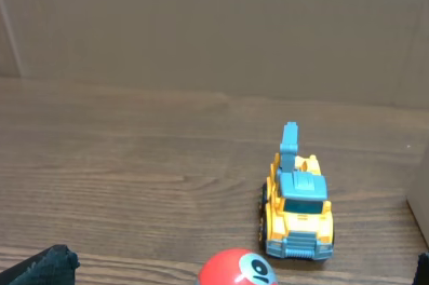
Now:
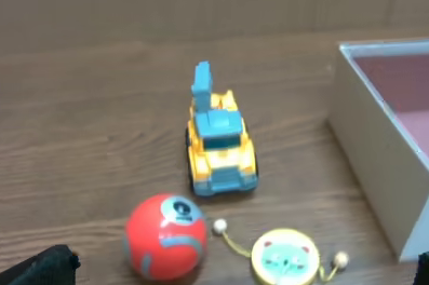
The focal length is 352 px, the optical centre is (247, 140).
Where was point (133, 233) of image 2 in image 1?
[206, 284]
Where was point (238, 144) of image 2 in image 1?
[319, 210]
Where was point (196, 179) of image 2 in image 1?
[270, 238]
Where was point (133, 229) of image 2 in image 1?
[206, 279]
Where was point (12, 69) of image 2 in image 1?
[107, 99]
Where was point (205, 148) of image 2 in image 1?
[286, 208]
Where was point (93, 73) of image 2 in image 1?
[177, 114]
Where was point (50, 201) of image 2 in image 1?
[122, 230]
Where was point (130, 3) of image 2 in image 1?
[222, 56]
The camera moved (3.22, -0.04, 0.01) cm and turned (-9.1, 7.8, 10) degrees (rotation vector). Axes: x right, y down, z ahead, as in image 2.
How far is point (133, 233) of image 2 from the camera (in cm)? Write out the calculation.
In image 1: (206, 284)
Lens distortion: small
Corrected for the turn = (206, 284) rotated by (9.1, -7.8, -10) degrees = (180, 233)
Shift in x = 180 - 133 = 47 px
Pixels from centre = 180 - 247 = -67 px
Depth = (focal length * move right - pixels from centre * move ahead) / shift = (352 * 3.22 - (-67) * 0.01) / 47 = (1133.44 - (-0.67)) / 47 = 1134.11 / 47 = 24.1 cm
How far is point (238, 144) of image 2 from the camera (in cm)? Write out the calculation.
In image 1: (319, 210)
Lens distortion: small
Corrected for the turn = (319, 210) rotated by (9.1, -7.8, -10) degrees = (275, 144)
Shift in x = 275 - 238 = 37 px
Pixels from centre = 275 - 247 = 28 px
Depth = (focal length * move right - pixels from centre * move ahead) / shift = (352 * 3.22 - 28 * 0.01) / 37 = (1133.44 - 0.28) / 37 = 1133.16 / 37 = 30.6 cm
